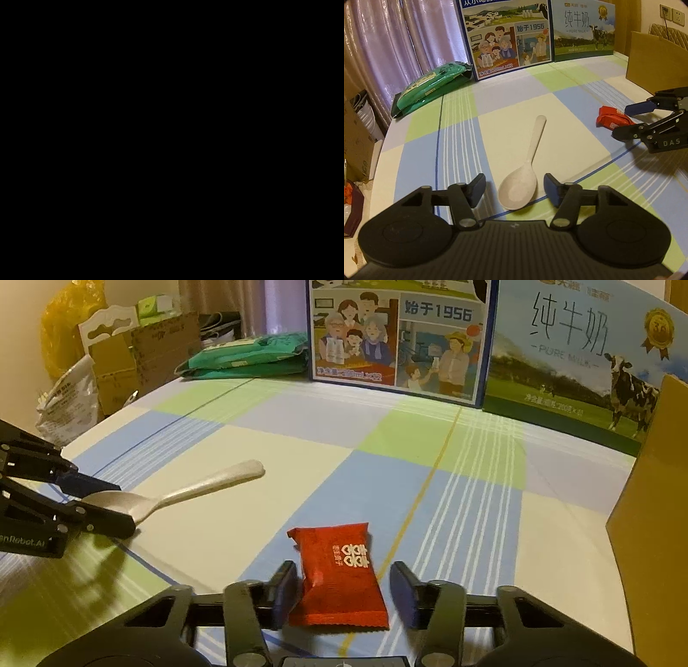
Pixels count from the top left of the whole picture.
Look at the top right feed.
What's the depth of the pale plastic spoon at (x=524, y=174) in this frame?
=> Roughly 17.3cm.
Camera-to-spot at pixel (x=604, y=183) range?
=> Roughly 15.4cm.
distance from camera to the spot at pixel (x=455, y=212)?
=> Roughly 6.7cm.
